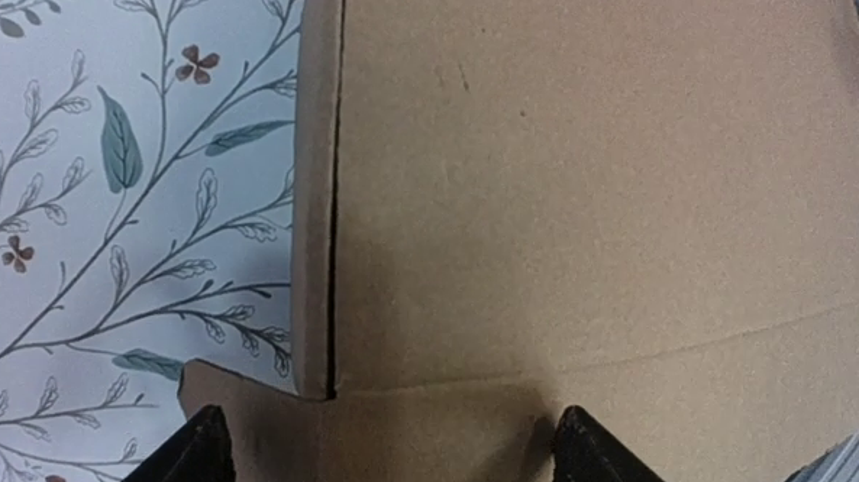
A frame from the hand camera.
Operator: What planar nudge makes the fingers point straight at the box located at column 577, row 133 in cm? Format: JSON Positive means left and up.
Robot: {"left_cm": -4.1, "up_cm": 5.3}
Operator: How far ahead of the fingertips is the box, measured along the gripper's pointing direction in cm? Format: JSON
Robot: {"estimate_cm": 3.8}
